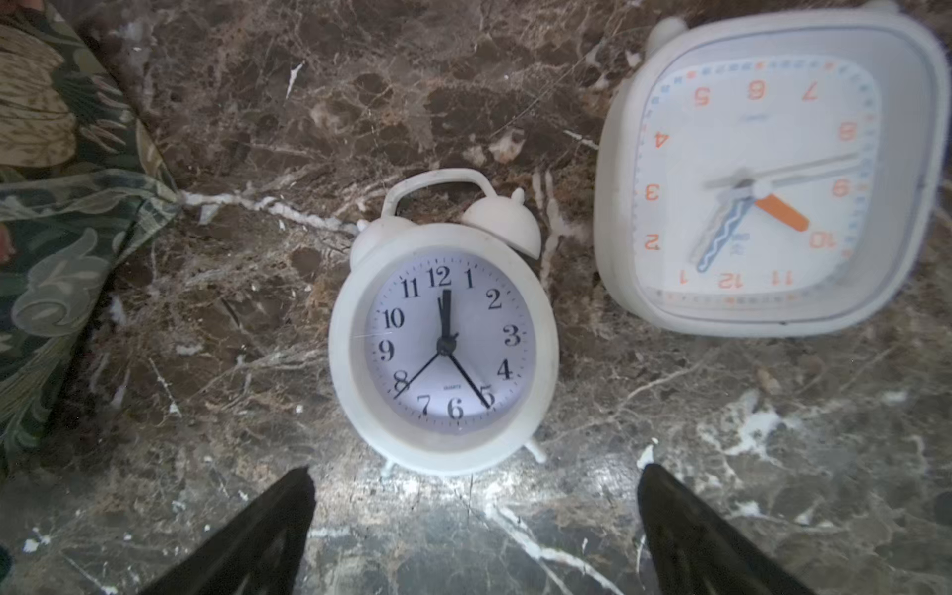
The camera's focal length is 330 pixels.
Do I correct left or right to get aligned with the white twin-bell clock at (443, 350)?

I'd say left.

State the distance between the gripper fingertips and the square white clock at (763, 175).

Approximately 129 mm.

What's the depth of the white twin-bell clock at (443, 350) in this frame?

Looks like 129 mm.

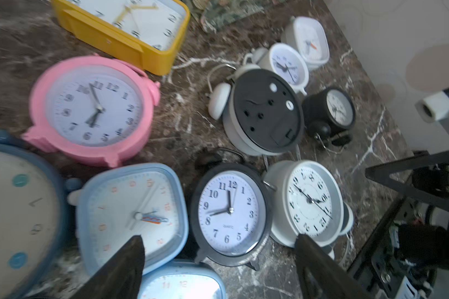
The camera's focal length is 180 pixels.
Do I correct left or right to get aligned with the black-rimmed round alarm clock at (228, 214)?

I'd say right.

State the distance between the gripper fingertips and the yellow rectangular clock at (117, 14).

Approximately 272 mm.

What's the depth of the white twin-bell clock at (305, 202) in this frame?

Looks like 255 mm.

